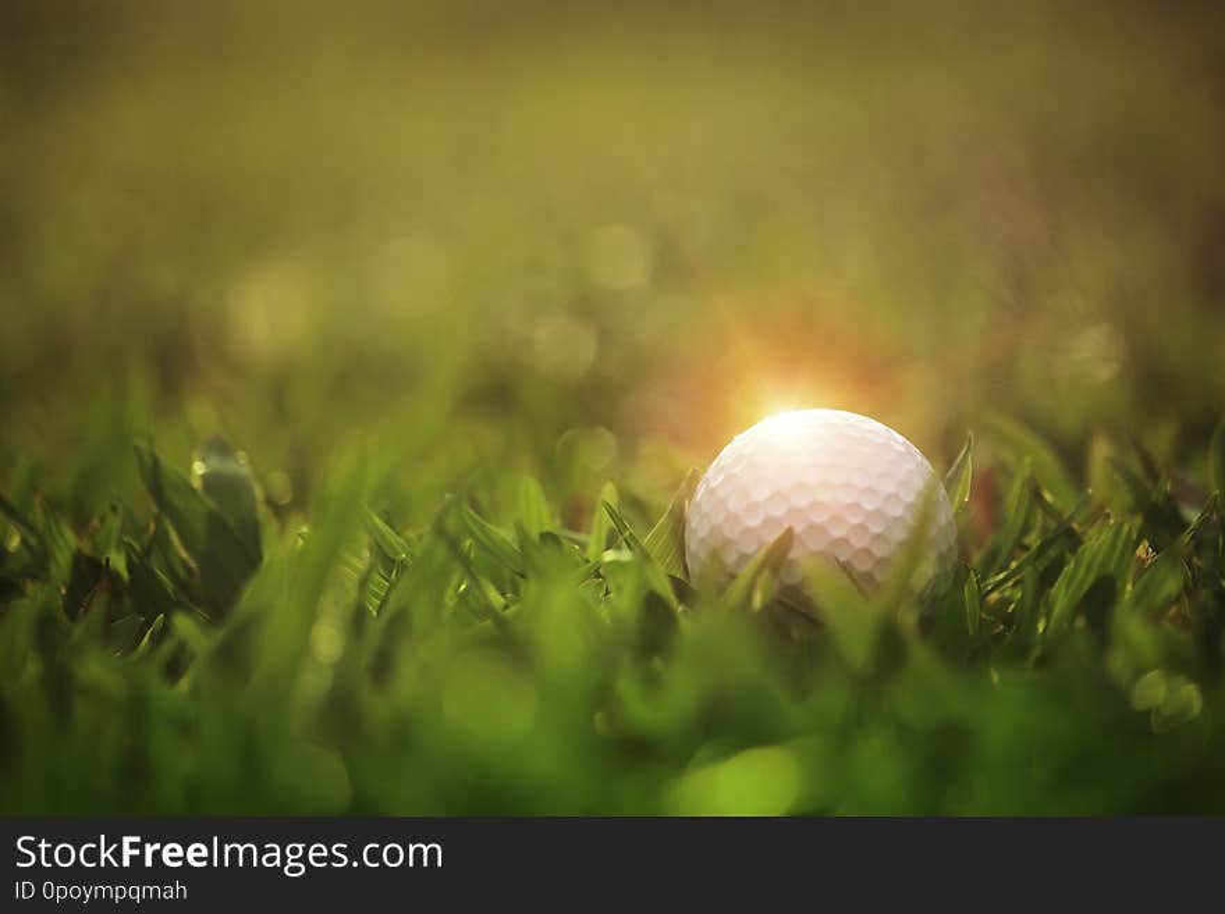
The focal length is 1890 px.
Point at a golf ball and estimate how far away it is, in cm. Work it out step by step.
Location: (822, 501)
Edges: (693, 495), (950, 507)
Size in pixels = sqrt((950 - 693)^2 + (507 - 495)^2) = 257 px
Real size: about 4.1 cm
Depth = focal length * real size / size in pixels = 1890 * 4.1 / 257 = 30.2 cm
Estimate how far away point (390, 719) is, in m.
0.25
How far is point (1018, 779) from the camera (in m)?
0.25
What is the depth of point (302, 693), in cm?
26.0
